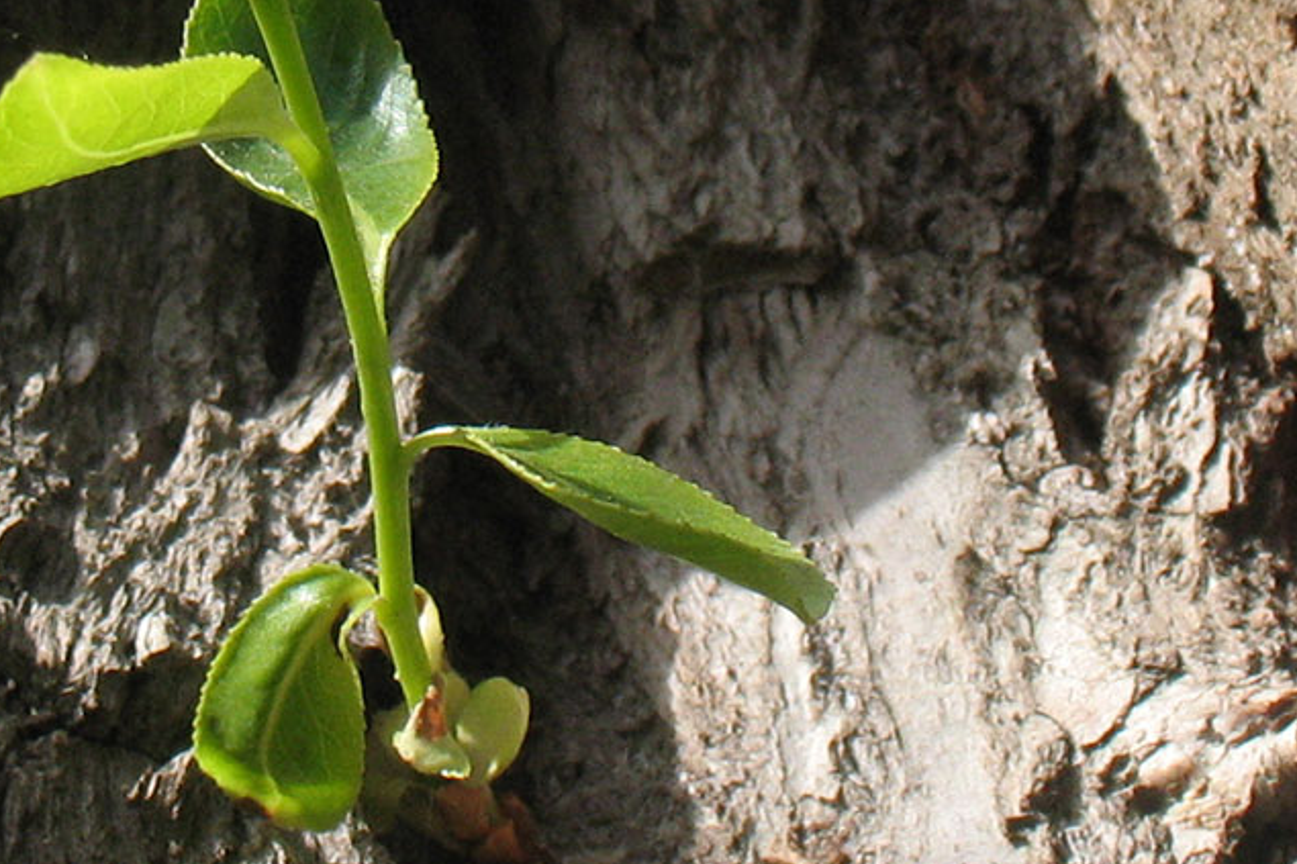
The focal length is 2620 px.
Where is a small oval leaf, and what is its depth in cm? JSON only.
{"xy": [648, 507], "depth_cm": 17.1}
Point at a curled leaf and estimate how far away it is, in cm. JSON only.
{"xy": [289, 703], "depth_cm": 17.4}
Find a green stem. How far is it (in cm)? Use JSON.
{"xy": [342, 264], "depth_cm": 17.1}
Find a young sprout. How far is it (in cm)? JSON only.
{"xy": [274, 139], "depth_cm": 16.4}
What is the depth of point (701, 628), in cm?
20.1
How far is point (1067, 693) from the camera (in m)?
0.189
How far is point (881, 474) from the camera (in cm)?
20.4
